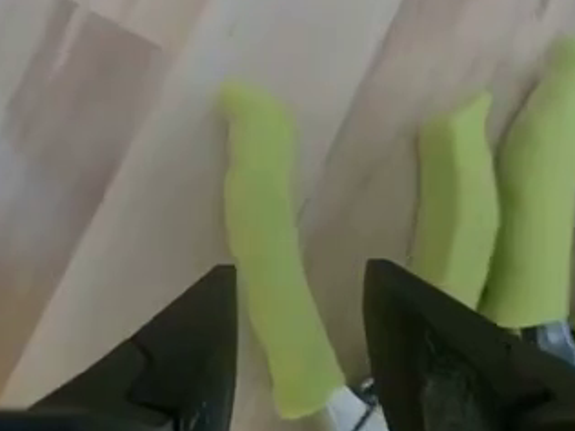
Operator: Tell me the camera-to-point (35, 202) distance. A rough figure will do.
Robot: 5 in.
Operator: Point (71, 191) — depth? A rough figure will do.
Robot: 5 in.
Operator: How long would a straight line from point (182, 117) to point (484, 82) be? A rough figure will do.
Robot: 3 in.
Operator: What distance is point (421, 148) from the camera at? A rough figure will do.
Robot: 6 in.
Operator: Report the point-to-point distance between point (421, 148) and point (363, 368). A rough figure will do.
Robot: 2 in.
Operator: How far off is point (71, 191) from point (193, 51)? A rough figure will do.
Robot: 2 in.
